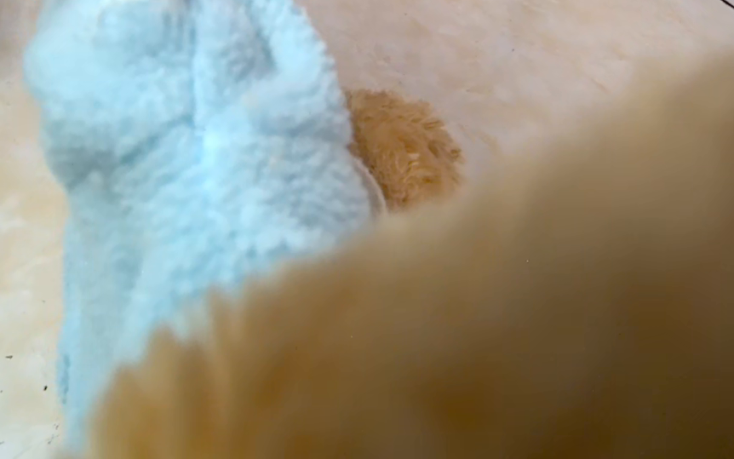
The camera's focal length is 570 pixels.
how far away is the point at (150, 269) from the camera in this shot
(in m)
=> Approx. 0.062 m.
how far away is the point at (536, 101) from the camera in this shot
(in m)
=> Approx. 0.424 m.
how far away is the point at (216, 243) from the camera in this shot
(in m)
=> Approx. 0.060 m.
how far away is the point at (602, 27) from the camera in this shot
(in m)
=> Approx. 0.518 m.
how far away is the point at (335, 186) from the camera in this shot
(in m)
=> Approx. 0.066 m.
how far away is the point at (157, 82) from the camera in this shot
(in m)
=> Approx. 0.062 m.
